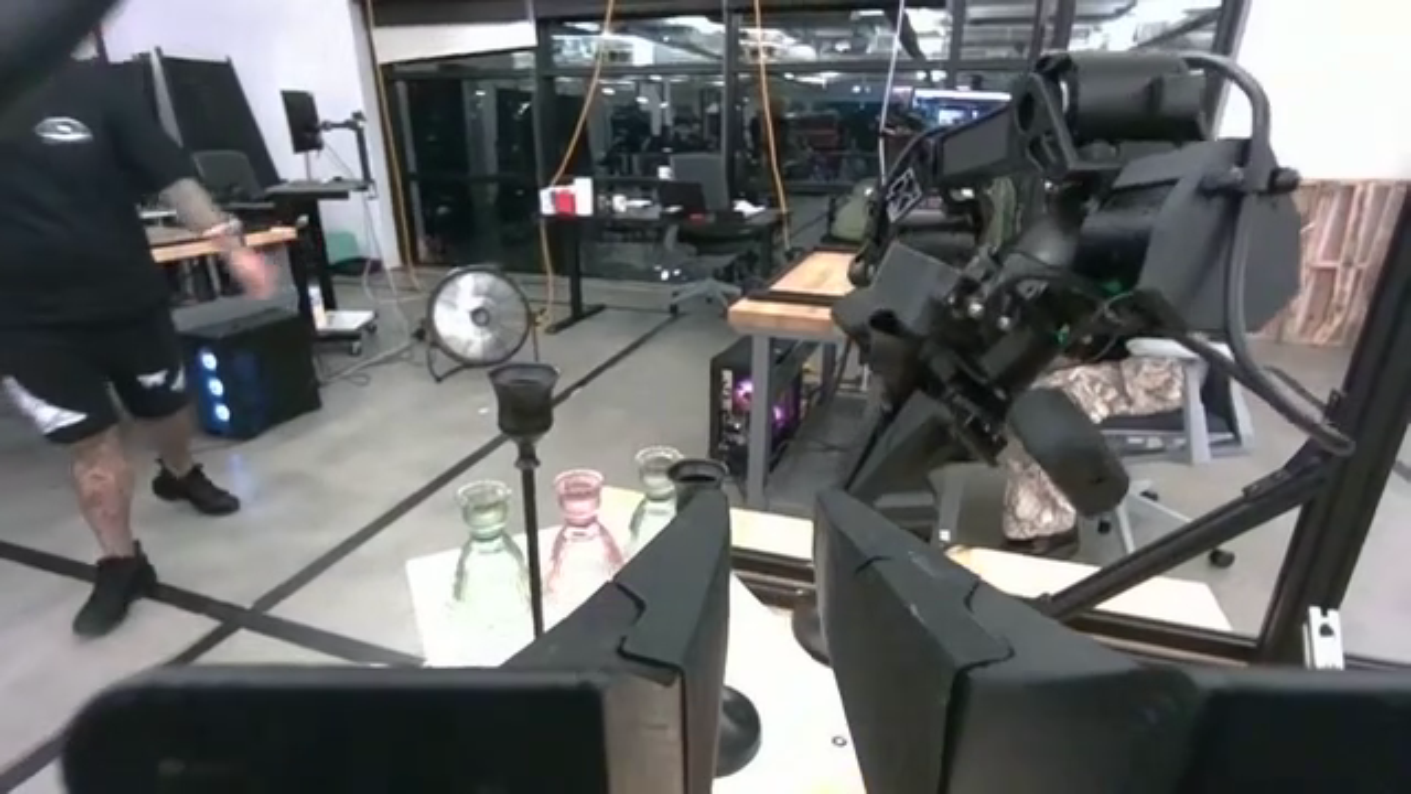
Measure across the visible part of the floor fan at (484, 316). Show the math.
Actual size: about 52.6 cm
Edge pixels: (425, 329), (529, 307)
Size in the image = sqrt((529 - 425)^2 + (329 - 307)^2) = 106 px
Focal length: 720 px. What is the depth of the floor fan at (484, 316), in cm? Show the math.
Distance from the camera = focal length * actual size / size in the image = 720 * 52.6 / 106 = 357.3 cm
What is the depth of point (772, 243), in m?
4.356
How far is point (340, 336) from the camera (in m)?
4.030
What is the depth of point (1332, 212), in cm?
373.0
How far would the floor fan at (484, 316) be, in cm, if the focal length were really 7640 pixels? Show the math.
Distance from the camera = focal length * actual size / size in the image = 7640 * 52.6 / 106 = 3791.2 cm
